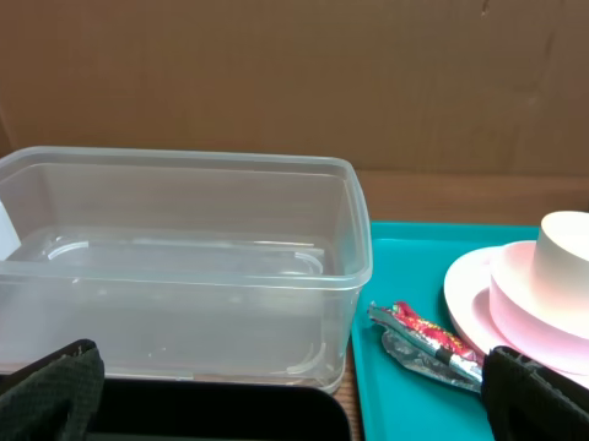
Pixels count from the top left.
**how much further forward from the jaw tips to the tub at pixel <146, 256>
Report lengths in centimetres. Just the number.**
27.5

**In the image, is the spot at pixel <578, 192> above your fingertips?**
yes

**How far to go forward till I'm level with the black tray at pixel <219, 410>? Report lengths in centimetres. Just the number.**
9.3

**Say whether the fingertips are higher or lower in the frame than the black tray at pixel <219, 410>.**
higher

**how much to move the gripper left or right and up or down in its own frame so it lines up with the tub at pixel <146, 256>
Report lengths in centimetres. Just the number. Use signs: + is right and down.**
[-15.0, 13.7]

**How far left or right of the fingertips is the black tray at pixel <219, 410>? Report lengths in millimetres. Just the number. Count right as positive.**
-45

